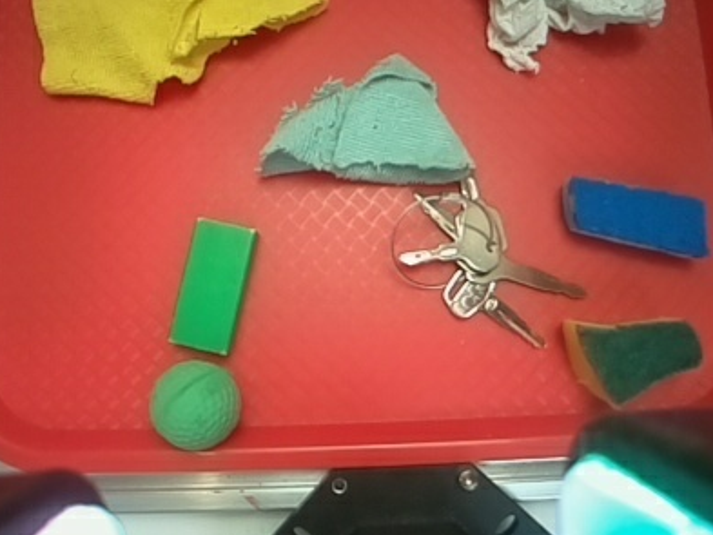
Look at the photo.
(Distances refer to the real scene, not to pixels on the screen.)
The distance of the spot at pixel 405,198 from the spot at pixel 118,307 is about 15.1 cm.
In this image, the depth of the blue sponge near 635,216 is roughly 28.1 cm.
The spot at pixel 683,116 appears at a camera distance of 30.8 cm.
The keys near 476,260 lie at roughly 29.4 cm from the camera.
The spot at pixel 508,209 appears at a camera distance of 30.0 cm.
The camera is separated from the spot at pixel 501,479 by 28.0 cm.
